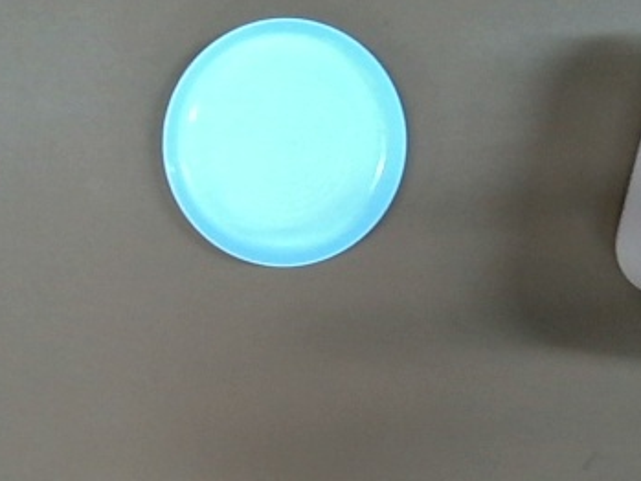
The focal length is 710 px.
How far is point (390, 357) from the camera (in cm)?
61.0
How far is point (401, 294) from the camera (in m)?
0.60
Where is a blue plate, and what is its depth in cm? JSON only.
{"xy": [285, 120], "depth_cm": 55.5}
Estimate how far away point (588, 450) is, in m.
0.64
